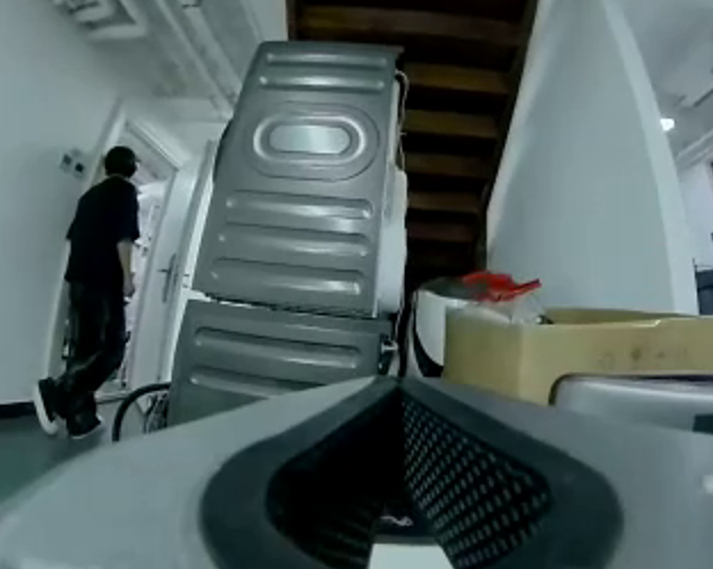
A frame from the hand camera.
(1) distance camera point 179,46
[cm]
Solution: Around 181.5 cm.
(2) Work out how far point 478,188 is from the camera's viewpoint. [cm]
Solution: Around 206.0 cm.
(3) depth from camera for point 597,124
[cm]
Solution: Around 100.7 cm.
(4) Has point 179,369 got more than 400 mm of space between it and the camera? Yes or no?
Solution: Yes.
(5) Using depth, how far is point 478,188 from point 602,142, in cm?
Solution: Around 107.9 cm.
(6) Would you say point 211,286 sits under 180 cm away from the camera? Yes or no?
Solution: Yes.
